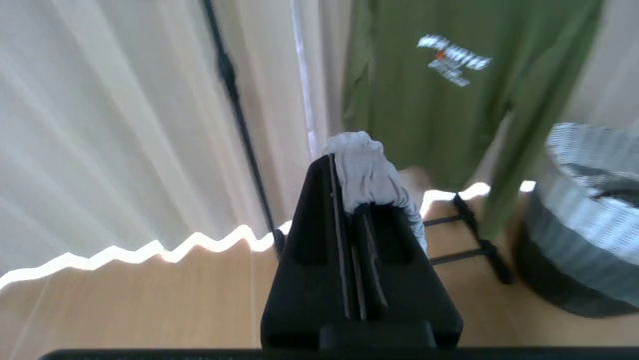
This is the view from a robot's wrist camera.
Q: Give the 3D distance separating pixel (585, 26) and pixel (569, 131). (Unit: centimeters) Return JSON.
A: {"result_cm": 63.9}
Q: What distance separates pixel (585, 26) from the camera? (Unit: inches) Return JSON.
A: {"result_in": 20.2}
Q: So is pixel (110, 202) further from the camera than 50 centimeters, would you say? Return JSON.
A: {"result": true}
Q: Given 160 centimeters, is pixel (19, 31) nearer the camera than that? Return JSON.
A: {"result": true}
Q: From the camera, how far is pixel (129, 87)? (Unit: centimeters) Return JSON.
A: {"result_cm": 79.5}
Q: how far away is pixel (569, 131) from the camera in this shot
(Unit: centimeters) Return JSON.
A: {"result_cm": 102.4}
